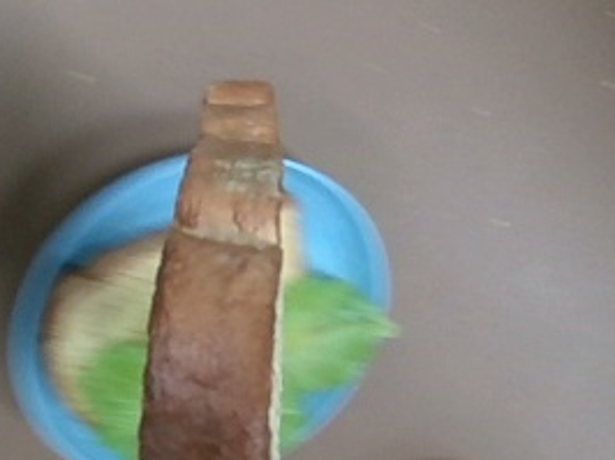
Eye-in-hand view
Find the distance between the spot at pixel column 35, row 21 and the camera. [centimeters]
about 38.8 cm
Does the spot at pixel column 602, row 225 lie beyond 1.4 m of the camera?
no
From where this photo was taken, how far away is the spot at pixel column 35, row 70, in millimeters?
about 397 mm
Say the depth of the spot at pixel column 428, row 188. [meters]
about 0.515 m
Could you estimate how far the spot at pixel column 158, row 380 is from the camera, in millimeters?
about 125 mm
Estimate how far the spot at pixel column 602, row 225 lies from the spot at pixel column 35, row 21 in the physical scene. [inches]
about 14.9 in
